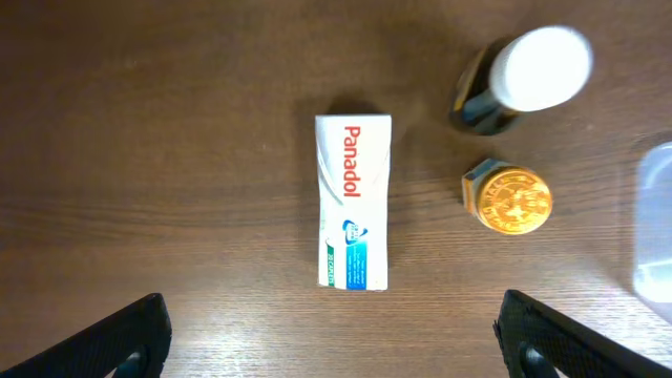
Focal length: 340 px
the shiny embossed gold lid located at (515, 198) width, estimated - 39mm
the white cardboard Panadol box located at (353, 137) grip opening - 47mm
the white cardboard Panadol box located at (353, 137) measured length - 120mm
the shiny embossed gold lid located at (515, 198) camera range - 191mm
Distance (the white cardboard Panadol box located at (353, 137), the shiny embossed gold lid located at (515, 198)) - 105mm
